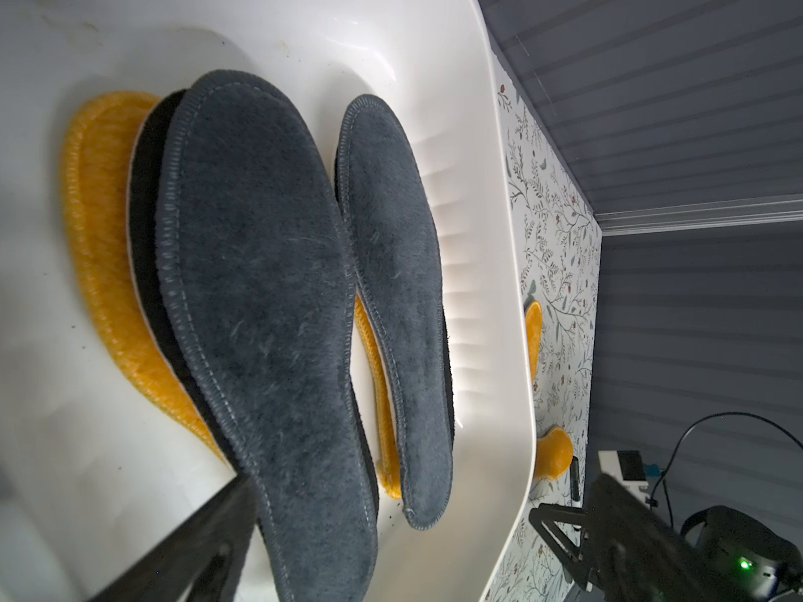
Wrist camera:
| shift to point the gripper at the orange-yellow insole near <104, 128> (cm; positive means right and down) | (-11.2, -8.5) |
| the orange-yellow insole near <104, 128> distance along gripper axis (cm) | 7.1 |
